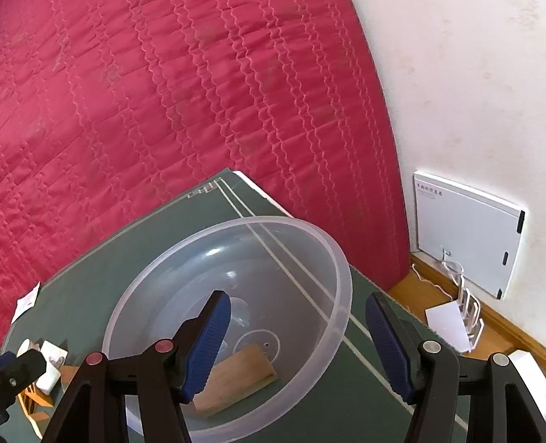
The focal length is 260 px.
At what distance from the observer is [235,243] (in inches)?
10.95

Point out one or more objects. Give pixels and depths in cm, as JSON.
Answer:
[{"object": "white wall panel", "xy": [468, 233], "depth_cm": 60.5}, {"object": "tan block", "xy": [237, 378], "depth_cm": 14.0}]

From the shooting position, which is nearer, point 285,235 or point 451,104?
point 285,235

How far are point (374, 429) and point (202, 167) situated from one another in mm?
582

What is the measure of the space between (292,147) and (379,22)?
1.516 feet

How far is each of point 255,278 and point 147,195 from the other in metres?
0.438

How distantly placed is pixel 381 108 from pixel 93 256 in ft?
2.854

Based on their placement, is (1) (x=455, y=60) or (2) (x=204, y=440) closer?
(2) (x=204, y=440)

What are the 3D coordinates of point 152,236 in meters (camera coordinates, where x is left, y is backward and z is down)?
(0.221, -0.434, 0.026)

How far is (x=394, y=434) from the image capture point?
0.293ft

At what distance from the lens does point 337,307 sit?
5.56 inches

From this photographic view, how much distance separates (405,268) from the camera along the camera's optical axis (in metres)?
0.959

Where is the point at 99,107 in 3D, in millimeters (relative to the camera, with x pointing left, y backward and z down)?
(401, -444, -258)

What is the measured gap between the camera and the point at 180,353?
0.072 m

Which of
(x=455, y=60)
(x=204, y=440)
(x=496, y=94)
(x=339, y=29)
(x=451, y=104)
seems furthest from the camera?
(x=339, y=29)

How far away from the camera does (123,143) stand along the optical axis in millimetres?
496

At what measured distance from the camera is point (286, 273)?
234 millimetres

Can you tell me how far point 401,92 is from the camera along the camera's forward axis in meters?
0.611
